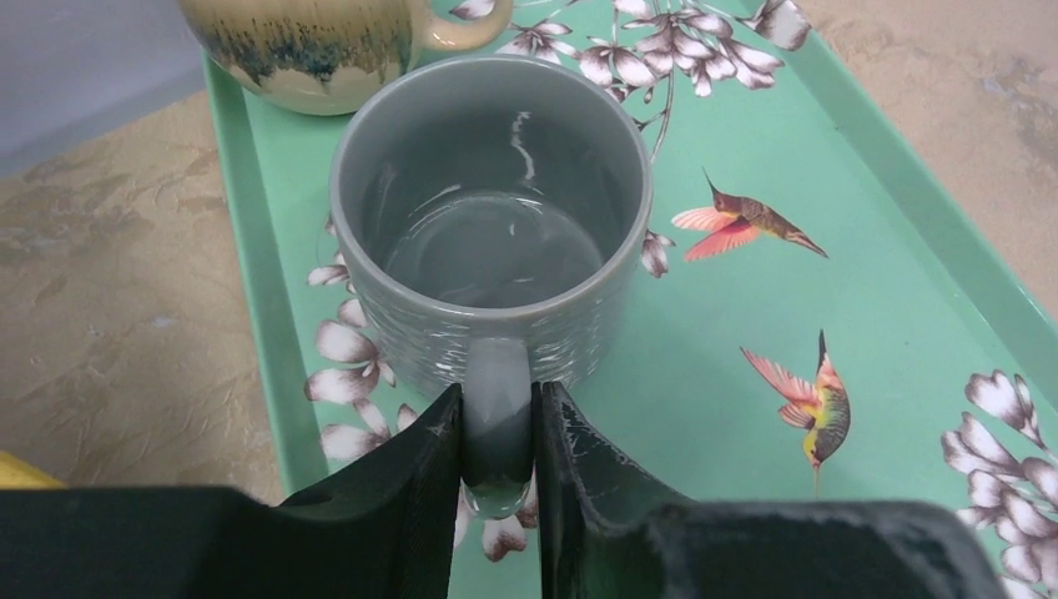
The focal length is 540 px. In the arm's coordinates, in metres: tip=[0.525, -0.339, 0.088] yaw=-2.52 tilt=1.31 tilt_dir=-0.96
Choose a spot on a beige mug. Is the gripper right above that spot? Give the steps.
Beige mug: pixel (313, 53)
Going straight down, the gripper lands at: (509, 395)
Error right in the image: about -0.078 m
Error up in the image: about 0.135 m
Image right, in the arm's axes = (cos(yaw), sin(yaw)) = (cos(-2.52), sin(-2.52)) = (-0.813, -0.582)
Image up, in the arm's axes = (-sin(yaw), cos(yaw)) = (0.582, -0.813)
Move = error right * image right + error up * image up = -0.078 * (-0.813, -0.582) + 0.135 * (0.582, -0.813) = (0.142, -0.064) m
New position = tip + move = (0.525, -0.339) + (0.142, -0.064) = (0.667, -0.403) m
Length of the move = sqrt(0.142^2 + (-0.064)^2) = 0.156 m
Lined up (within 0.02 m)? 0.156 >= 0.02, so no
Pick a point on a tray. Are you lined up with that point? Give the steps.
Tray: pixel (891, 281)
Going straight down, the gripper lands at: (509, 395)
Error right in the image: about 0.174 m
Error up in the image: about 0.077 m
Image right, in the arm's axes = (cos(yaw), sin(yaw)) = (cos(-2.52), sin(-2.52)) = (-0.813, -0.582)
Image up, in the arm's axes = (-sin(yaw), cos(yaw)) = (0.582, -0.813)
Move = error right * image right + error up * image up = 0.174 * (-0.813, -0.582) + 0.077 * (0.582, -0.813) = (-0.097, -0.164) m
New position = tip + move = (0.525, -0.339) + (-0.097, -0.164) = (0.428, -0.503) m
Length of the move = sqrt((-0.097)^2 + (-0.164)^2) = 0.191 m
Lined up (within 0.02 m)? 0.191 >= 0.02, so no
